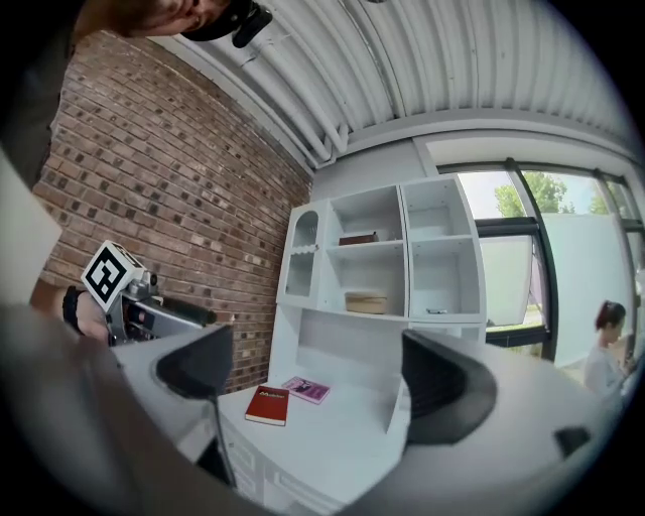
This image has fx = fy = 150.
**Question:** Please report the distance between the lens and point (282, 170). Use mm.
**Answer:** 1119 mm

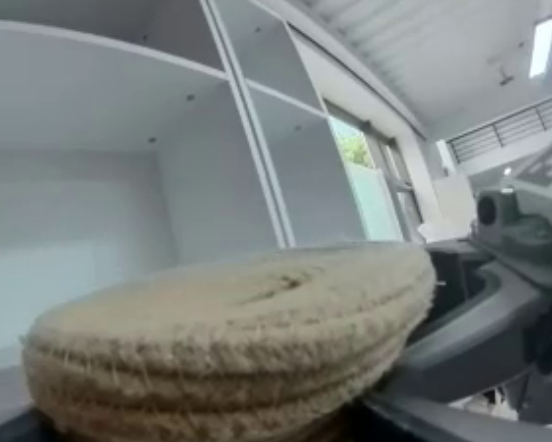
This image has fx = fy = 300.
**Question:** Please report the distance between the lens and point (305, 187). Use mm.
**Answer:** 681 mm

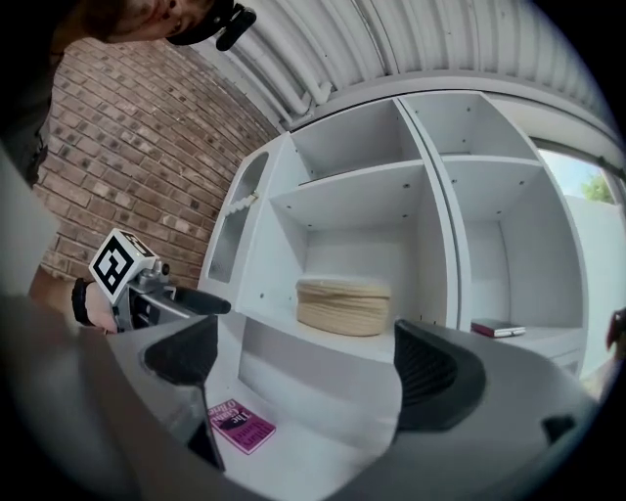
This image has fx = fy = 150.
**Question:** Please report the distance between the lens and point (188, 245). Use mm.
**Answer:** 531 mm

